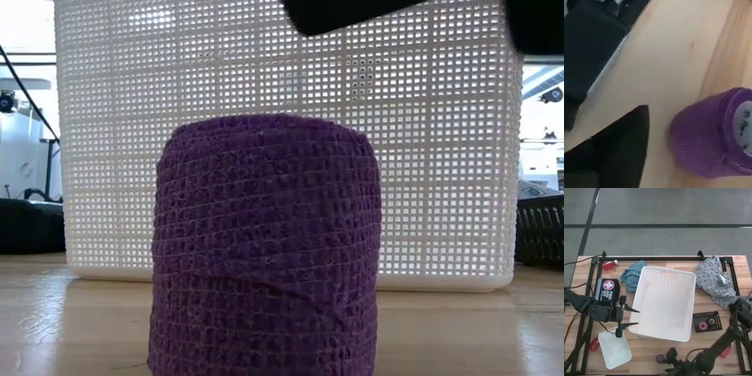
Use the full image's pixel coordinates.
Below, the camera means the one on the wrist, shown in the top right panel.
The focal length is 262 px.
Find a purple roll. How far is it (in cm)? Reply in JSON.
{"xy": [721, 131], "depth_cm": 12.6}
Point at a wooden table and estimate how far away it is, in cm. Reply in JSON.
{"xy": [696, 36], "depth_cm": 20.6}
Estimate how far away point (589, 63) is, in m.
0.099
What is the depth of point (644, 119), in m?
0.094
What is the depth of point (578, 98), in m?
0.095
